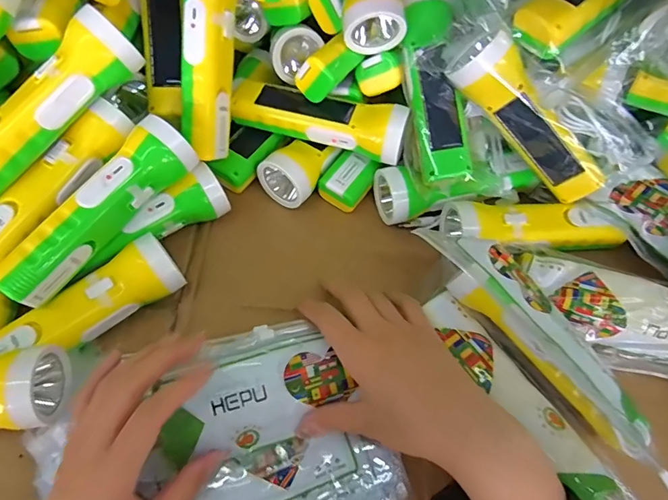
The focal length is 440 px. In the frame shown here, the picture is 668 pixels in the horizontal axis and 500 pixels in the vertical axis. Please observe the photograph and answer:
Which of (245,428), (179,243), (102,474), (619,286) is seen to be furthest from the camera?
(179,243)

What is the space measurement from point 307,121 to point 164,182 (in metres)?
0.137

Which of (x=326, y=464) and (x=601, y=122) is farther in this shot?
(x=601, y=122)

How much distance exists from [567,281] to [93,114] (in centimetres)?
40.9

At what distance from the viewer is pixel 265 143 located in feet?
1.401

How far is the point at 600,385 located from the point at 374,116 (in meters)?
0.272

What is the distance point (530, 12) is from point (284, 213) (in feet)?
0.864

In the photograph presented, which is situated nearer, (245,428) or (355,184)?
(245,428)

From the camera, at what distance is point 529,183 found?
421mm

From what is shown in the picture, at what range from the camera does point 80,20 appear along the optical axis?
12.45 inches

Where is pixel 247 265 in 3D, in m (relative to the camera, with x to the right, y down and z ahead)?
(-0.080, 0.015, 0.404)

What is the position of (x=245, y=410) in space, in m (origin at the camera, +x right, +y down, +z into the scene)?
(-0.063, 0.114, 0.310)

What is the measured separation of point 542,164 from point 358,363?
242 millimetres

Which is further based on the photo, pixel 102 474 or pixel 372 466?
pixel 372 466

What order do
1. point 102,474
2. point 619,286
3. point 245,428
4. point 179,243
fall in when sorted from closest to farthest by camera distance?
point 102,474 < point 245,428 < point 619,286 < point 179,243

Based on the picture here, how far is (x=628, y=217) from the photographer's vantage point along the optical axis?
392 mm

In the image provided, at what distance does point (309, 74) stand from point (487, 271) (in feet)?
0.731

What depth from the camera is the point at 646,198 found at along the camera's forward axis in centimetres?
38.7

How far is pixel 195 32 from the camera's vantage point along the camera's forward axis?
348 millimetres

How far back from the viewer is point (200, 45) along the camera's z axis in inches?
13.89

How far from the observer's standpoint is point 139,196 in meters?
0.342

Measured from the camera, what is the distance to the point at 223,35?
1.166ft

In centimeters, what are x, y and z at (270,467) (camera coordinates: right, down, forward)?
(-4.6, 15.8, 31.6)
